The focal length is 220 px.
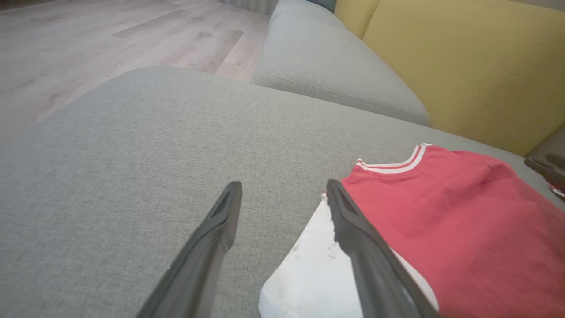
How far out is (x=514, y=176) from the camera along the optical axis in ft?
0.849

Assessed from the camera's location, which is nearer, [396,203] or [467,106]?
[396,203]

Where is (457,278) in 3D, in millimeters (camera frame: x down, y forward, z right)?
(93, 175, 148)

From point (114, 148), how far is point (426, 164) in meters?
0.387

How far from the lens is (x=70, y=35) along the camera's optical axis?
3.959ft

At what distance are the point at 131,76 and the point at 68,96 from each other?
30.63 inches

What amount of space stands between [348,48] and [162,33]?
144.6 centimetres

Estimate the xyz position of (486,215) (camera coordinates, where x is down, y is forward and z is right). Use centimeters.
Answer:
(5.1, 22.4, 22.0)

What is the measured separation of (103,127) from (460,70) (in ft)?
2.912

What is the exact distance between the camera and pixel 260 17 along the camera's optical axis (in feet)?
9.299

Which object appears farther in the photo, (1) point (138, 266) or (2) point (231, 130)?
(2) point (231, 130)

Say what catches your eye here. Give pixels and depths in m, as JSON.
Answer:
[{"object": "garment", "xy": [463, 221], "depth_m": 0.223}, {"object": "white sleeve", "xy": [308, 273], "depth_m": 0.174}, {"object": "cushion", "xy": [132, 155], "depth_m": 0.222}, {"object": "yellow backrest", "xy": [463, 58], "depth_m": 0.633}]

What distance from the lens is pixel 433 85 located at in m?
0.729

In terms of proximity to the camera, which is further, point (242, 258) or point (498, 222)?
point (498, 222)

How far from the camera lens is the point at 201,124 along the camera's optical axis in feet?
0.915

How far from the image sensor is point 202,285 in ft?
0.200

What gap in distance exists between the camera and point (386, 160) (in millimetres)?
306

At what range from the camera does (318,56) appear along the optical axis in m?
0.686
